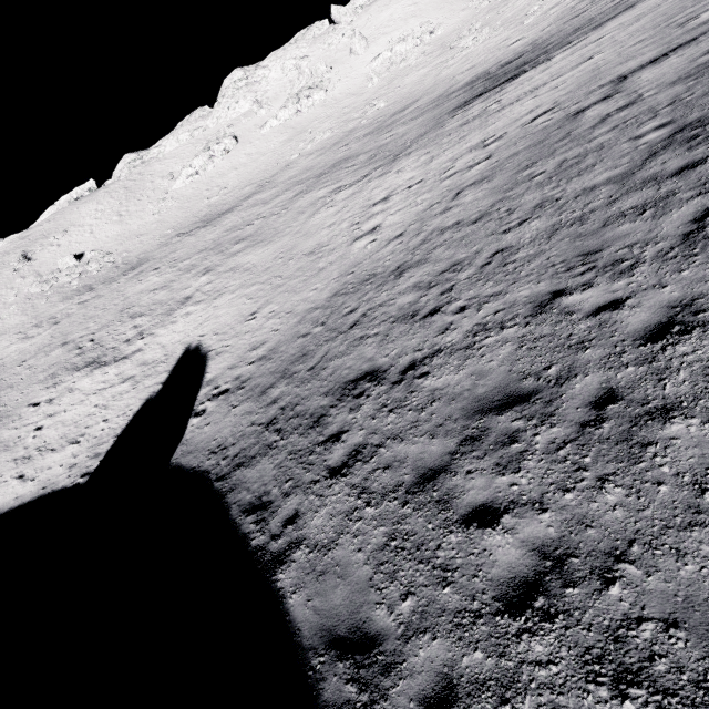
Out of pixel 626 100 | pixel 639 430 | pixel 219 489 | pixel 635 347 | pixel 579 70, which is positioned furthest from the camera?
pixel 579 70

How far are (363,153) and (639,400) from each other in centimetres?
3152

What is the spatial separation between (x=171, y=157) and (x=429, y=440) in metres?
71.2

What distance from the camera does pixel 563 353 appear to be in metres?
5.99

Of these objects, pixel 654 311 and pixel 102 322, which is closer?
pixel 654 311

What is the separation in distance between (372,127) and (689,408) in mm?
43421

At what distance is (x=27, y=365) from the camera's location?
29141 mm

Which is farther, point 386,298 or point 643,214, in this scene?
point 386,298

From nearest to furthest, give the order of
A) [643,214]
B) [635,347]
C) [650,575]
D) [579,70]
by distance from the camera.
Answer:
[650,575] → [635,347] → [643,214] → [579,70]

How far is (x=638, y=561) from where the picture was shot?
11.6ft

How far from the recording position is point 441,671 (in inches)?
153

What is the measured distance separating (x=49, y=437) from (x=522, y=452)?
81.3 feet

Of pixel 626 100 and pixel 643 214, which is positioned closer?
pixel 643 214

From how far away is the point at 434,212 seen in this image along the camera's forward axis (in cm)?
1452

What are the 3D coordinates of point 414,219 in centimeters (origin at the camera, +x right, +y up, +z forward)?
(260, 580, 1527)

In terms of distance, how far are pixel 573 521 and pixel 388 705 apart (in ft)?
9.65

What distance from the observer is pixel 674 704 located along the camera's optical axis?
2797mm

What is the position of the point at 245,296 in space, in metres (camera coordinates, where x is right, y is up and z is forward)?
(-6.66, 3.55, 21.62)

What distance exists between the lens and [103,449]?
16578 millimetres

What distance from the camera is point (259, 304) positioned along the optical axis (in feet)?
64.4

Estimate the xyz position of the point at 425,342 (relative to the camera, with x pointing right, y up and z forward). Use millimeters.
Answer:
(1772, 288, 8789)

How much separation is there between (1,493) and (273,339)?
1568 centimetres

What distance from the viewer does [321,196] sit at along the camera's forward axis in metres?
27.1
